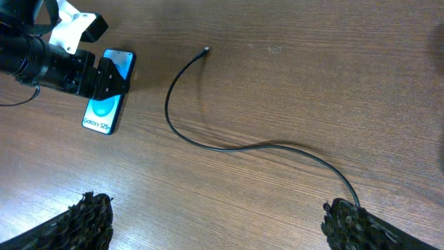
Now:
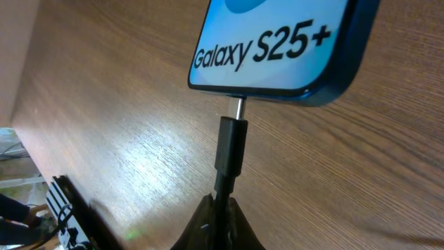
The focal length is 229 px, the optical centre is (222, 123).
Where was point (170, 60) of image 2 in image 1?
[52, 113]
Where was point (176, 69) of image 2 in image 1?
[56, 118]
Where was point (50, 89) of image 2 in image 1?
out of view
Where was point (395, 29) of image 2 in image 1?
[159, 72]
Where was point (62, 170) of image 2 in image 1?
out of view
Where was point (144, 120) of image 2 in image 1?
[37, 160]
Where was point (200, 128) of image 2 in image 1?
[77, 151]
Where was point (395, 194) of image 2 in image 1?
[173, 148]
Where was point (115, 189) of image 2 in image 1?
[15, 225]
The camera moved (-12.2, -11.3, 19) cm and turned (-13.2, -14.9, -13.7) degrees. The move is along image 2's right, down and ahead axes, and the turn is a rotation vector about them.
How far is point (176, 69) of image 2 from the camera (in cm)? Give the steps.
Match in image 1: (56, 118)
Lens distortion: small
With the camera's turn undone = (56, 118) rotated by (13.2, 14.9, 13.7) degrees = (139, 39)
Shift in x = 139 - 176 = -37 px
Pixels from centre = 139 - 222 = -83 px
Depth = (focal length * move right - pixels from centre * move ahead) / shift = (229 * (-12.2) - (-83) * 19) / (-37) = (-2793.8 - (-1577)) / (-37) = -1216.8 / (-37) = 32.9 cm
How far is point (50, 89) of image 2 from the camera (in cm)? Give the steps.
Match in image 1: out of view, so can't triangulate
Depth by eye ~ 53.4 cm
